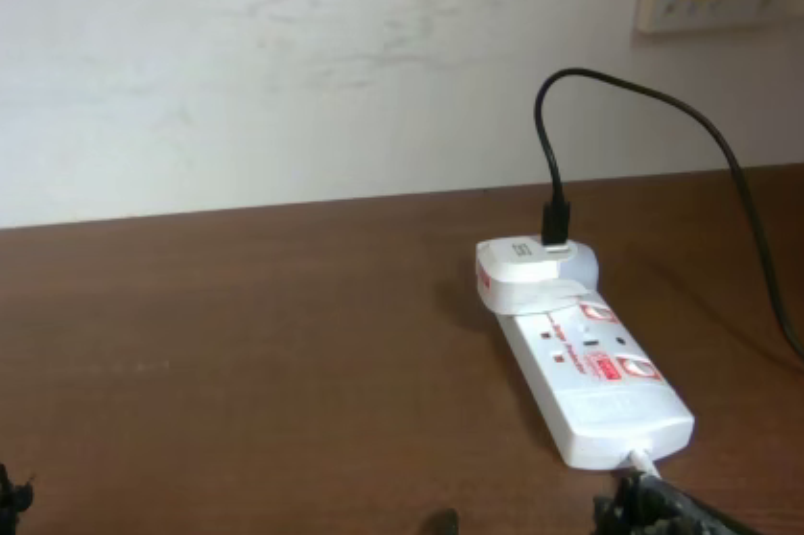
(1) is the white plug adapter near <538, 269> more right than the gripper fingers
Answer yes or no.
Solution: yes
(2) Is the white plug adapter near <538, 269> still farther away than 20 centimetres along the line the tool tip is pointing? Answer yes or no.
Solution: yes
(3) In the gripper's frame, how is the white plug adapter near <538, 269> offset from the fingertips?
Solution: right: 13.1 centimetres / down: 8.5 centimetres / forward: 27.1 centimetres
